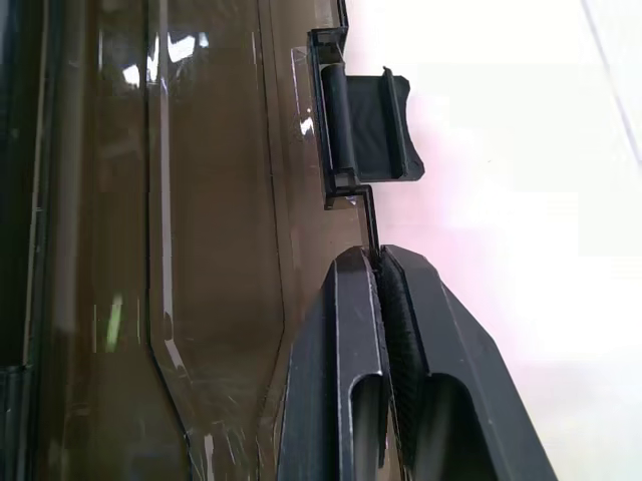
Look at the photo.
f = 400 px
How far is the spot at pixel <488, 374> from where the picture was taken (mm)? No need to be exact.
61
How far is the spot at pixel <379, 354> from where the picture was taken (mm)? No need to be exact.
62
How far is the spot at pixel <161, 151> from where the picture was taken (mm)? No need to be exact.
119
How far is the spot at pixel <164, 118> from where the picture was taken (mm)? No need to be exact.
121
